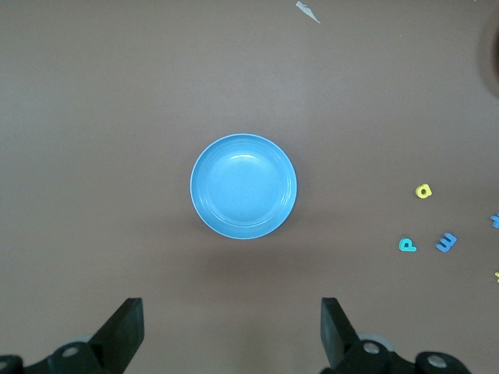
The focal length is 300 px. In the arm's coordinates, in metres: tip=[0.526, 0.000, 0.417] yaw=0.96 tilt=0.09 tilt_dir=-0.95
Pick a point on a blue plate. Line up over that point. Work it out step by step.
Blue plate: at (243, 178)
Spot straight below the gripper: (252, 185)
Offset right in the picture: about -0.017 m
Offset up in the picture: about 0.014 m
Picture right, in the arm's axes = (cos(yaw), sin(yaw)) = (cos(0.96), sin(0.96)) = (0.574, 0.819)
Picture up, in the arm's axes = (-sin(yaw), cos(yaw)) = (-0.819, 0.574)
Move = offset right * picture right + offset up * picture up = -0.017 * (0.574, 0.819) + 0.014 * (-0.819, 0.574) = (-0.021, -0.006) m
New position = tip + move = (0.526, 0.000) + (-0.021, -0.006) = (0.505, -0.006) m
Distance to move = sqrt((-0.021)^2 + (-0.006)^2) = 0.022 m
Already lined up (within 0.02 m)? 0.022 >= 0.02, so no
